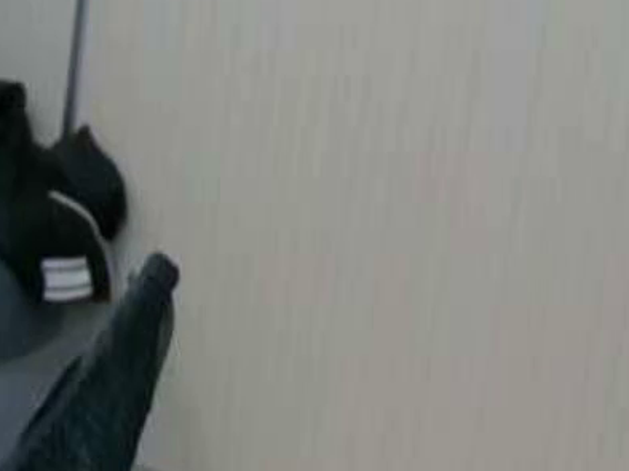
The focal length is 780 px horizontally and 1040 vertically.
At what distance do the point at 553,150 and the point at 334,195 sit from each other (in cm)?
33.5

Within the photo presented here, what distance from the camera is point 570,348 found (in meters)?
1.080

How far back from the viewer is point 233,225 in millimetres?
1284

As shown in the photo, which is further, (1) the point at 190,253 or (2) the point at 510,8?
(1) the point at 190,253

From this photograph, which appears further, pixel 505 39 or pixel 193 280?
pixel 193 280

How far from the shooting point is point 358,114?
47.11 inches

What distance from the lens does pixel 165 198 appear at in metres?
1.330

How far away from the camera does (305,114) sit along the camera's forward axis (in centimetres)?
123.0

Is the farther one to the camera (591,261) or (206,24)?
(206,24)

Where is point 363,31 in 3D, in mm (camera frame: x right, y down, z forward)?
(77, -226, 1189)

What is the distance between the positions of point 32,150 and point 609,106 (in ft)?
2.962

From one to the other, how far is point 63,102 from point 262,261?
399 mm

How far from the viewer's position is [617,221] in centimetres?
105.0

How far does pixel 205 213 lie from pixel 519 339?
0.524 m

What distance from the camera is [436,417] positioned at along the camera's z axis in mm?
1162

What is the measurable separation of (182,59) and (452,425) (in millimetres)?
606

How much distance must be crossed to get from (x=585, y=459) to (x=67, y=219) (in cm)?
81.7

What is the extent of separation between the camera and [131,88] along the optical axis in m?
1.346

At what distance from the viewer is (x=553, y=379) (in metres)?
1.090

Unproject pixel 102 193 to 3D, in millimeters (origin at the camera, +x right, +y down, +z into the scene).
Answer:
(-325, -45, 1318)

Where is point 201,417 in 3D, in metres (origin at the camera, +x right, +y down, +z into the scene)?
(-0.179, 0.226, 1.319)
